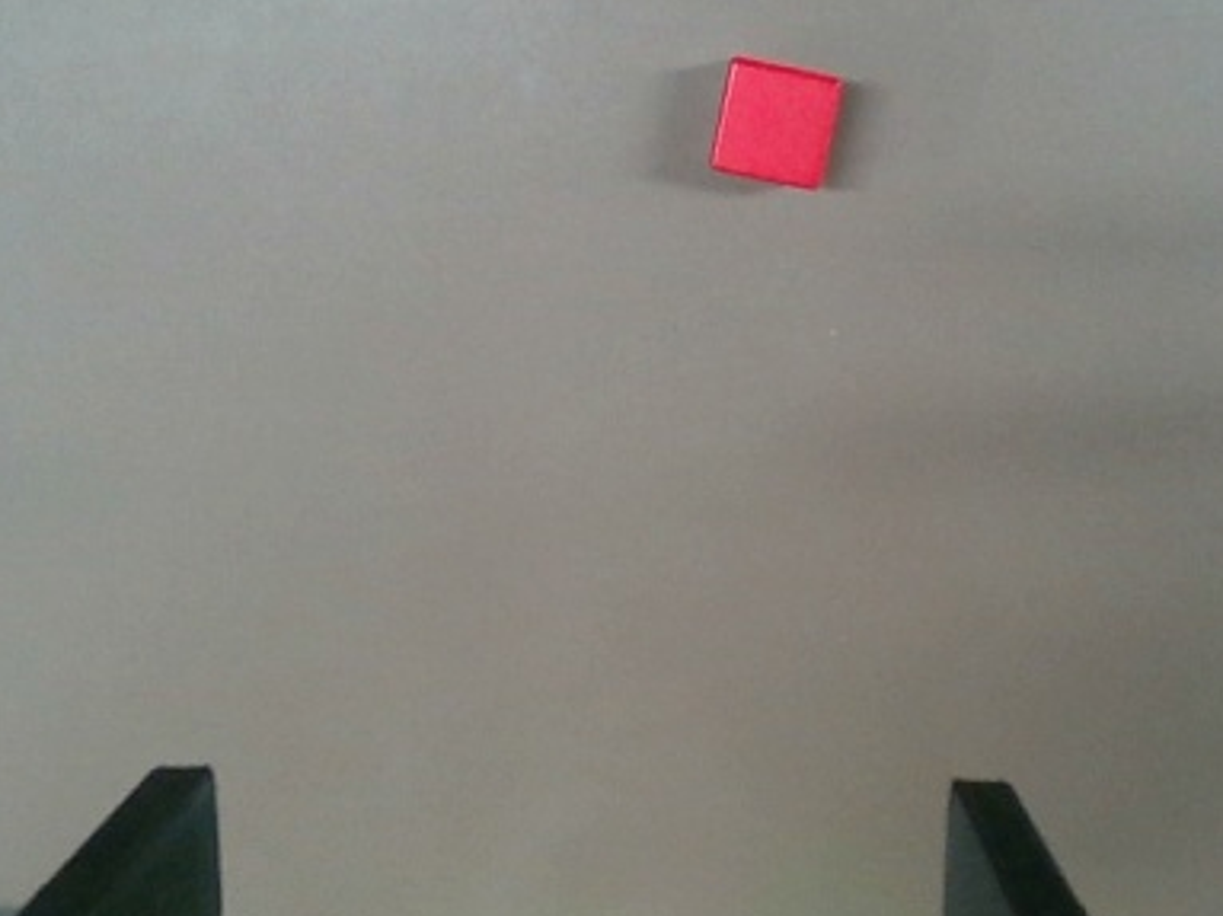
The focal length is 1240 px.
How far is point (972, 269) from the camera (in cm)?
60.7
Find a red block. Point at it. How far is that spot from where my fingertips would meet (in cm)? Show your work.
Where the fingertips would meet: at (583, 854), depth ≈ 16.4 cm
Red block: at (774, 132), depth ≈ 55.0 cm
Ahead = object depth − fingertip depth = 55.0 − 16.4 = 38.6 cm
Right of the fingertips ≈ 6.1 cm
Down from the fingertips ≈ -17.5 cm
Distance = √(ahead² + right² + down²) = √(38.6² + 6.1² + (-17.5)²) = 42.8 cm
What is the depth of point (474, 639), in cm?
67.0
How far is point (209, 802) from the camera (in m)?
0.157
